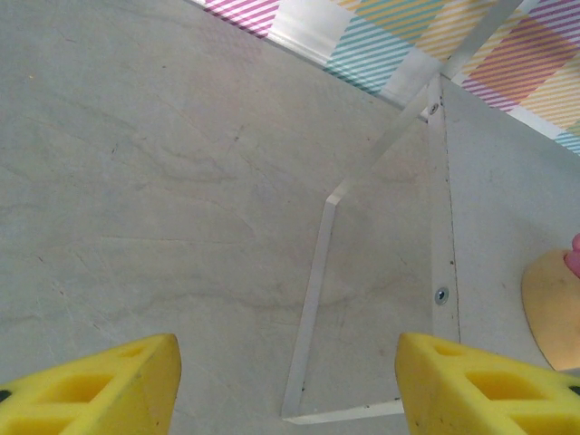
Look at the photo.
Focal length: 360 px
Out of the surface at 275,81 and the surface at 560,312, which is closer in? That's the surface at 560,312.
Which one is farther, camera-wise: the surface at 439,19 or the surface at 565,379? It's the surface at 439,19.
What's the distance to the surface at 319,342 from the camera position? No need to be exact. Looks like 28 cm.
